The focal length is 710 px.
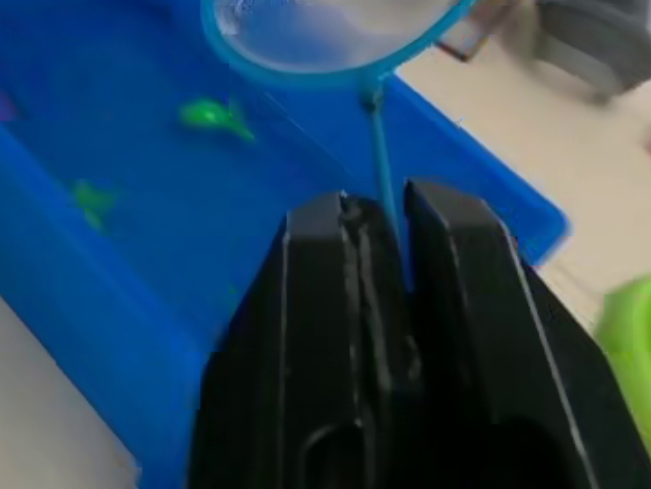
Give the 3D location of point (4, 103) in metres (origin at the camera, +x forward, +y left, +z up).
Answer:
(0.323, 0.148, 0.065)

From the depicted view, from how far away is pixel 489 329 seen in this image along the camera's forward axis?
63 mm

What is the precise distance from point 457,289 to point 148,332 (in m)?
0.157

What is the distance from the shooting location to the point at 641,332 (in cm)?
24.4

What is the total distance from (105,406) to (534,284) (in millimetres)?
217

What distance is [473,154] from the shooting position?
0.336 meters

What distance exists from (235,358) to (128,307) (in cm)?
15.1

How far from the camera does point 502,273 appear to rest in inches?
2.66

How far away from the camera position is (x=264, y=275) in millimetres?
71

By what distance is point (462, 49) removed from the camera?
0.556 m

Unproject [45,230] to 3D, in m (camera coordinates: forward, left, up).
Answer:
(0.225, 0.088, 0.005)

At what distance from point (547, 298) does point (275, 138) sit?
31.5cm

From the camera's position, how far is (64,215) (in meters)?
0.219

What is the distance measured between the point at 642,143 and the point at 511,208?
302 mm

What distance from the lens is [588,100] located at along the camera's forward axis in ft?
1.930

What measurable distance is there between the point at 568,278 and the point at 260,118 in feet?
0.644

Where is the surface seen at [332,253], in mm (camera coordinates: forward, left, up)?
(70, -1, -1)

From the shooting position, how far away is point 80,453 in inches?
9.88

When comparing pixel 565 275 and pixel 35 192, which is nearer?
pixel 35 192
